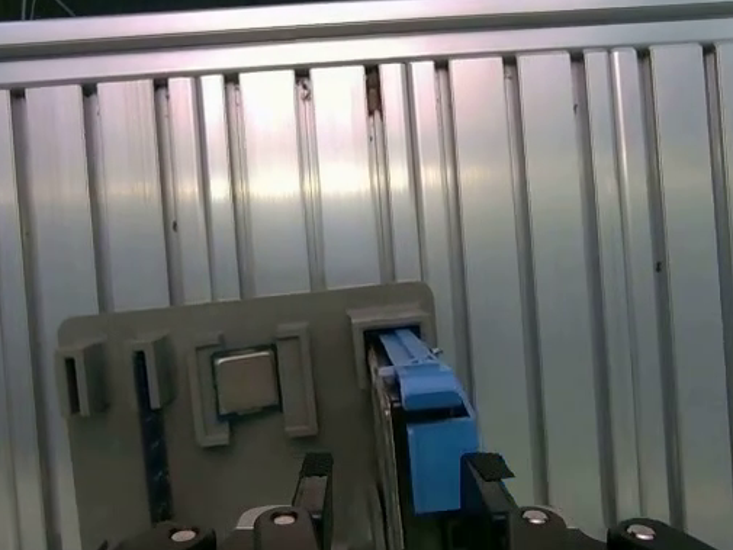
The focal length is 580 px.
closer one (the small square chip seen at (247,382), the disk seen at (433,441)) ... the disk
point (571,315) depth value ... 0.334m
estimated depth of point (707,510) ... 0.341m
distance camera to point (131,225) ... 0.321m
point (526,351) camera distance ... 0.334m
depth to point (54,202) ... 0.319m
